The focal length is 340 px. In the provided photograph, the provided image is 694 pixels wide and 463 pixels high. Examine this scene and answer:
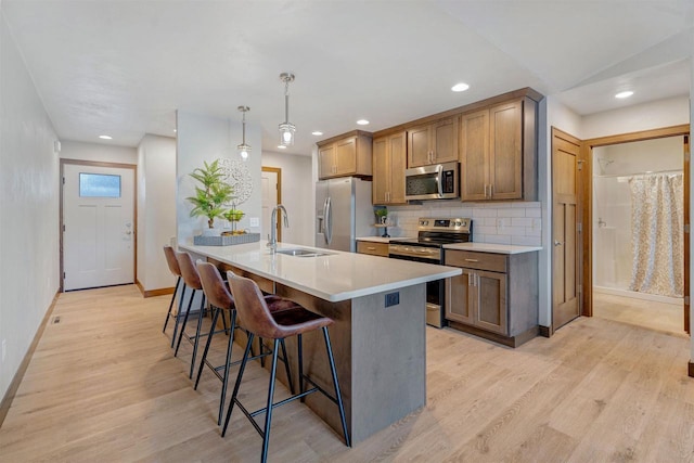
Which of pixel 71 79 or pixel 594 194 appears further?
pixel 594 194

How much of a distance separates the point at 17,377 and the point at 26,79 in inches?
88.7

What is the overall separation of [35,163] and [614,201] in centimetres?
690

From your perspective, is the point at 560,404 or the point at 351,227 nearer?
the point at 560,404

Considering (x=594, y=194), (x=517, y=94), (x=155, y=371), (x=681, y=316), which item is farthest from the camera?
(x=594, y=194)

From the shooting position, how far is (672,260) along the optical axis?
4.39 m

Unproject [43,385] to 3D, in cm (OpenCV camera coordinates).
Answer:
(-210, 107, 238)

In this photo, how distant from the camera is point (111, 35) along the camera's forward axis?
223 cm

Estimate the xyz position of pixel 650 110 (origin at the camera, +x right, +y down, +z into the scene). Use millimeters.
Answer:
(3007, -1205, 3398)

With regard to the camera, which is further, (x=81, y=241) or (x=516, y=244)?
(x=81, y=241)

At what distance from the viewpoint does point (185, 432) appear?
6.11 ft

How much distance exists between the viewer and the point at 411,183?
13.9ft

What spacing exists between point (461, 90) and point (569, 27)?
1036 mm

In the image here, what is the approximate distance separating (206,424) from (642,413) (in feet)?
8.32

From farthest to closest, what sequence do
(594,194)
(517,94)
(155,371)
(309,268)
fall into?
(594,194), (517,94), (155,371), (309,268)

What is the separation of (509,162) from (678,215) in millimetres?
2878

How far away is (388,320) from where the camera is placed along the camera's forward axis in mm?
1877

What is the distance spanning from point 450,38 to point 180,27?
1729mm

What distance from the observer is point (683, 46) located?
244cm

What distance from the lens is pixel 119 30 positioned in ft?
7.14

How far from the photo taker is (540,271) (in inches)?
132

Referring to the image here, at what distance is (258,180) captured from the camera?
14.1 feet

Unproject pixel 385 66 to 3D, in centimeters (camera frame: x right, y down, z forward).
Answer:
(30, -129, 268)
